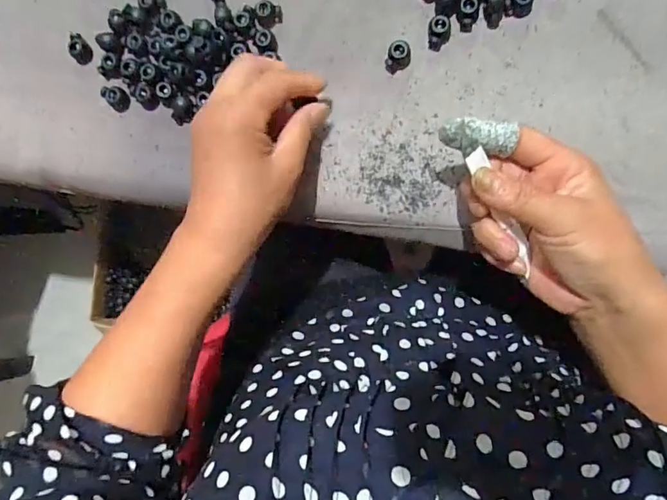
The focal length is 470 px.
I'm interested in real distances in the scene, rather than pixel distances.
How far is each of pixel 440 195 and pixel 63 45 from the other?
1.041 ft

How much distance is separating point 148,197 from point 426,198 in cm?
21.5

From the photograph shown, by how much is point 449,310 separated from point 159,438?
0.230m

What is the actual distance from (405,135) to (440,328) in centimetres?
14.5

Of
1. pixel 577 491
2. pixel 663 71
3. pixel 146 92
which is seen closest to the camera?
pixel 577 491

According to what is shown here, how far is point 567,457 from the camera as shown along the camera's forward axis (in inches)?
8.18

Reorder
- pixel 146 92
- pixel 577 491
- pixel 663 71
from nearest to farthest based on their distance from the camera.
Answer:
pixel 577 491 < pixel 663 71 < pixel 146 92

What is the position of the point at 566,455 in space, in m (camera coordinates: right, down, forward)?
(0.102, 0.091, 0.208)

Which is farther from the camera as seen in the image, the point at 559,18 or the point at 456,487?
the point at 559,18

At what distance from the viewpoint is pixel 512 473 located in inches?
7.97

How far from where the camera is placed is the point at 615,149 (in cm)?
32.6

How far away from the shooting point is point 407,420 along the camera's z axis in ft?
0.765

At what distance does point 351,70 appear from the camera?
1.146ft

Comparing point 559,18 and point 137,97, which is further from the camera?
point 137,97

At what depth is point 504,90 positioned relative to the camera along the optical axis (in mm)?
335

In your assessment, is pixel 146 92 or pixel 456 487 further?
pixel 146 92

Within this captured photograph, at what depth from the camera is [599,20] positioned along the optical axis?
1.074ft

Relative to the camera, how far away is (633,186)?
326 millimetres

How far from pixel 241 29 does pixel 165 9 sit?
63 mm

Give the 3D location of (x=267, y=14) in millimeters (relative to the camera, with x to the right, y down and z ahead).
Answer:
(-48, -172, 346)

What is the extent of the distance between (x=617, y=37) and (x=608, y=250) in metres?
0.170

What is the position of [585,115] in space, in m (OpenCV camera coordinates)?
(0.174, -0.093, 0.327)

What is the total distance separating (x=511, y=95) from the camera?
33.4cm
